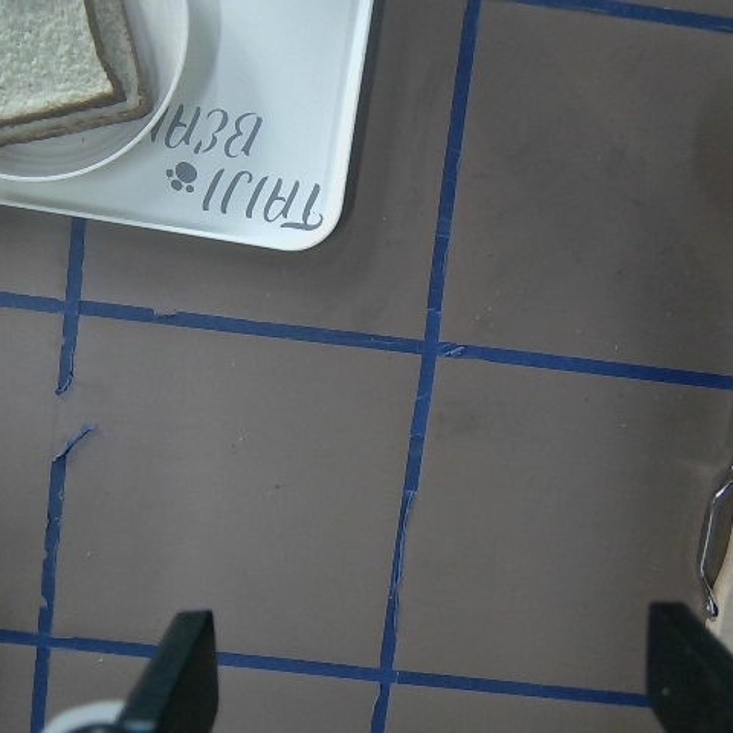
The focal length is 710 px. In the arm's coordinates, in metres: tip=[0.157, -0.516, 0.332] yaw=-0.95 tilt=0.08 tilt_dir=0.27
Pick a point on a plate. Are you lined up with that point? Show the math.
Plate: pixel (162, 64)
Where the gripper would land: (380, 434)
Gap right in the image ≈ -0.136 m
Gap up in the image ≈ 0.248 m
Image right, in the arm's axes = (cos(yaw), sin(yaw)) = (cos(-0.95), sin(-0.95)) = (0.582, -0.813)
Image up, in the arm's axes = (-sin(yaw), cos(yaw)) = (0.813, 0.582)
Move = gap right × image right + gap up × image up = -0.136 × (0.582, -0.813) + 0.248 × (0.813, 0.582) = (0.122, 0.255) m
Goal = tip + move = (0.157, -0.516) + (0.122, 0.255) = (0.279, -0.261) m
Distance to move = √(0.122² + 0.255²) = 0.283 m
Lined up (within 0.02 m)? 0.283 ≥ 0.02, so no
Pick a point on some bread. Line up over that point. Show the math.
Bread: pixel (12, 61)
Where the gripper would land: (380, 434)
Gap right in the image ≈ -0.214 m
Gap up in the image ≈ 0.235 m
Image right, in the arm's axes = (cos(yaw), sin(yaw)) = (cos(-0.95), sin(-0.95)) = (0.582, -0.813)
Image up, in the arm's axes = (-sin(yaw), cos(yaw)) = (0.813, 0.582)
Move = gap right × image right + gap up × image up = -0.214 × (0.582, -0.813) + 0.235 × (0.813, 0.582) = (0.067, 0.311) m
Goal = tip + move = (0.157, -0.516) + (0.067, 0.311) = (0.224, -0.205) m
Distance to move = √(0.067² + 0.311²) = 0.318 m
Already lined up (within 0.02 m)? 0.318 ≥ 0.02, so no
